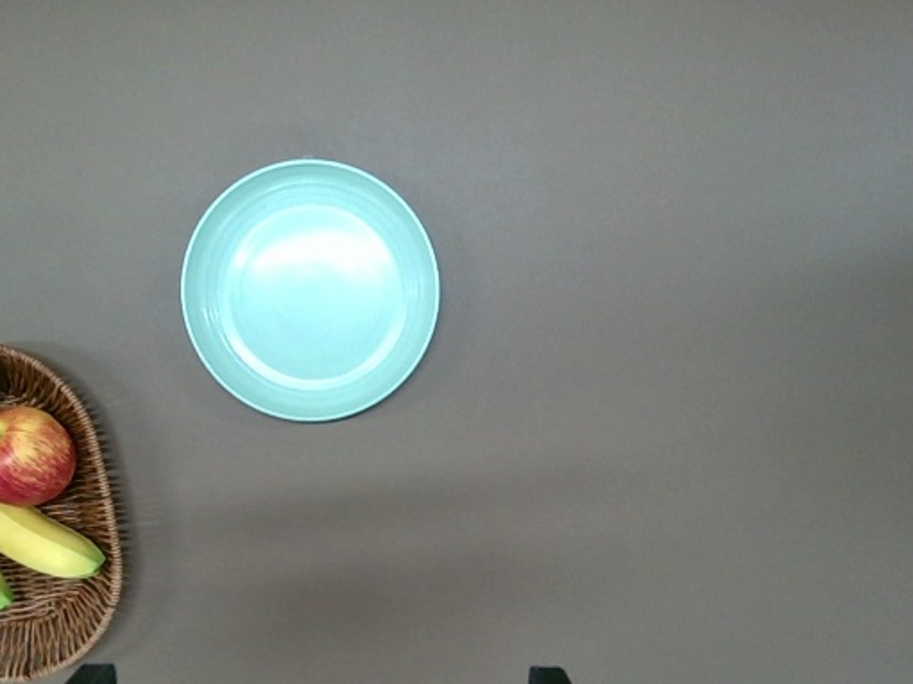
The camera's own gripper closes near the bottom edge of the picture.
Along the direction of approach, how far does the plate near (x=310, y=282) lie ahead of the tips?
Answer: In the gripper's forward direction, the gap from the tips to the plate near (x=310, y=282) measures 395 millimetres.
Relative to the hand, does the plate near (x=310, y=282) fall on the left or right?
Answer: Measured against the claw, the plate near (x=310, y=282) lies left.
